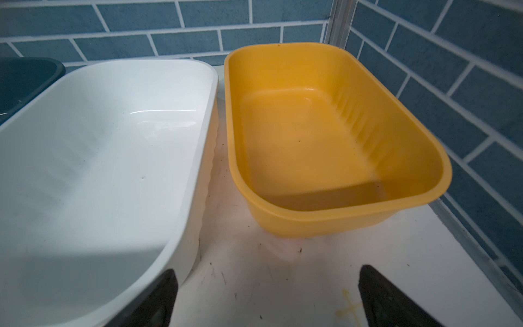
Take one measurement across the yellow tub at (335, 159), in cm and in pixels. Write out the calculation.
True span: about 16.6 cm
Edges: (228, 144), (427, 130)
Span in pixels = sqrt((427 - 228)^2 + (144 - 130)^2) = 199 px
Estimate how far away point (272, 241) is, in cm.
16.5
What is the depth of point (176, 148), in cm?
22.6
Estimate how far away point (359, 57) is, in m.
0.359
